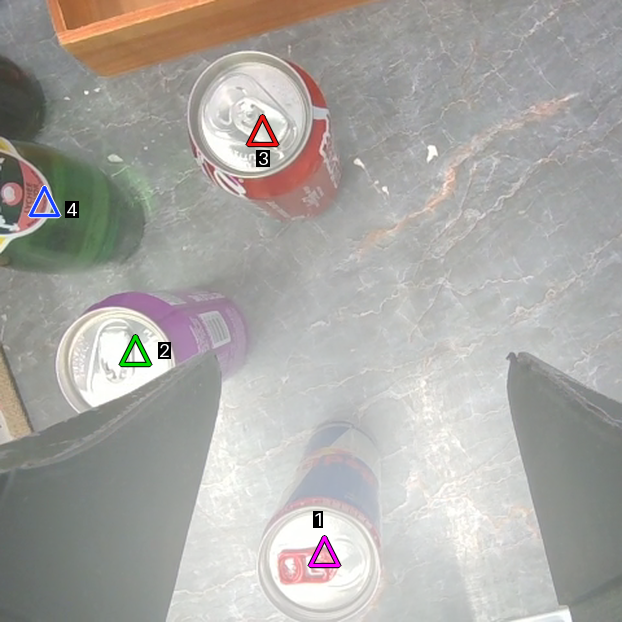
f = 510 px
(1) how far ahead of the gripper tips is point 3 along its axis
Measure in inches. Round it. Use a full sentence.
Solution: The forward distance from the fingertips along the gripper's axis to point 3 is 5 inches.
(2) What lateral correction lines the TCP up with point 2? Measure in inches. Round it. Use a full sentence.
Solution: Lining my fingers up with point 2 takes a sideways move of 4 inches to the left.
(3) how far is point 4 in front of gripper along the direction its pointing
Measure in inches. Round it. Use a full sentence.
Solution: In the gripper's forward direction, the gap from the tips to point 4 measures 4 inches.
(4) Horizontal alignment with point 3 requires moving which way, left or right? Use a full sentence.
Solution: For alignment with point 3, the direction of travel is left.
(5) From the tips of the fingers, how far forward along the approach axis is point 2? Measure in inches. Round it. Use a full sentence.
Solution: The axial distance from the jaws to point 2 is 2 inches.
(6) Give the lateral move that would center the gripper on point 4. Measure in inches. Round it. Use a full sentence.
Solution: The arm's lateral step to align the jaws with point 4 is 6 inches to the left.
